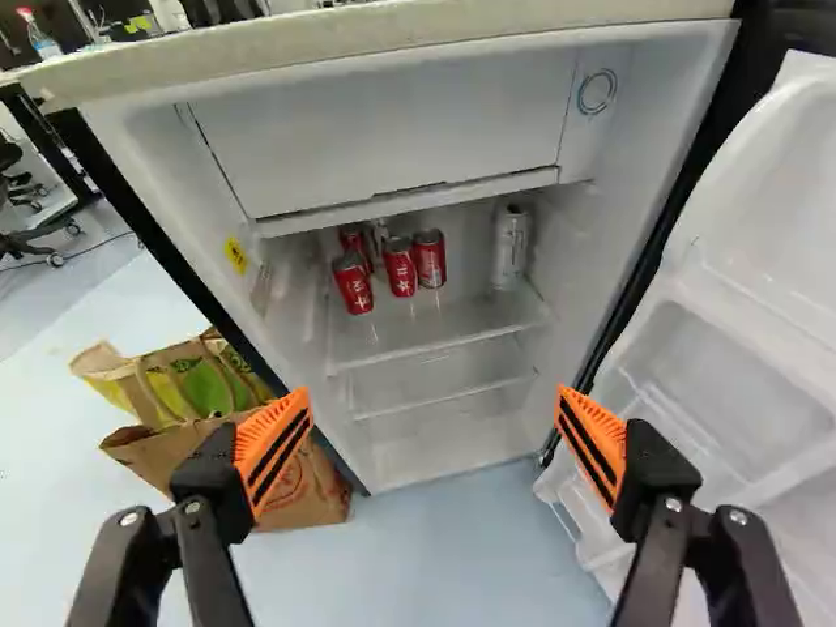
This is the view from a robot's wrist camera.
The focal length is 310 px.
Taking its longest dimension, the silver can measures about 15 centimeters.
Of the silver can and the small white fridge, the camera is closer to the small white fridge.
The silver can is roughly 5 centimeters across.
Between the small white fridge and the silver can, the distance is 25 centimeters.
